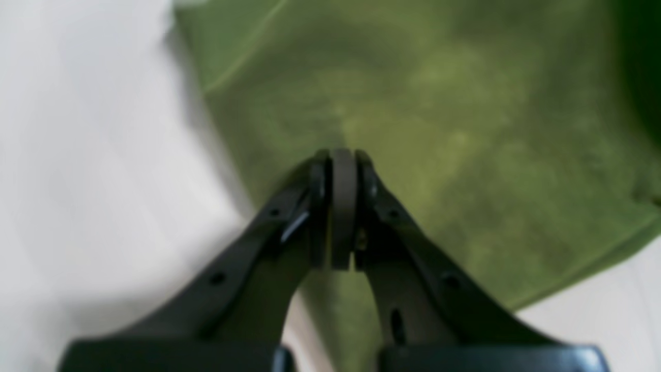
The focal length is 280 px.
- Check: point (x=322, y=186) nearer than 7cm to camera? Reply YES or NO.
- NO.
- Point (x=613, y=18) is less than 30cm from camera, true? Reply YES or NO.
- YES.
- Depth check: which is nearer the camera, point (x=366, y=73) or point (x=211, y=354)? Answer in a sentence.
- From the camera's viewpoint, the closer of point (x=366, y=73) and point (x=211, y=354) is point (x=211, y=354).
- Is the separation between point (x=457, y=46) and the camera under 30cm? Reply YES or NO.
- YES.
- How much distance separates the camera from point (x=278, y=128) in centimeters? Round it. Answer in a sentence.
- From the lens, point (x=278, y=128) is about 13cm away.
